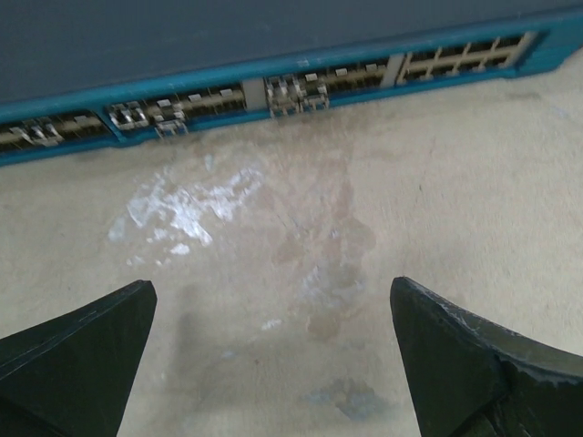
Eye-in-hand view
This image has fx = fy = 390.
- Find the depth of the spot at pixel (548, 245).
- The spot at pixel (548, 245) lies at roughly 18.2 centimeters from the camera.
- what is distance of the spot at pixel (409, 149) to the camera
- The camera is separated from the spot at pixel (409, 149) by 19.8 centimeters.
- Between the spot at pixel (31, 273) and the spot at pixel (12, 382), what's closest to the camera?
- From the camera's viewpoint, the closer of the spot at pixel (31, 273) and the spot at pixel (12, 382) is the spot at pixel (12, 382).
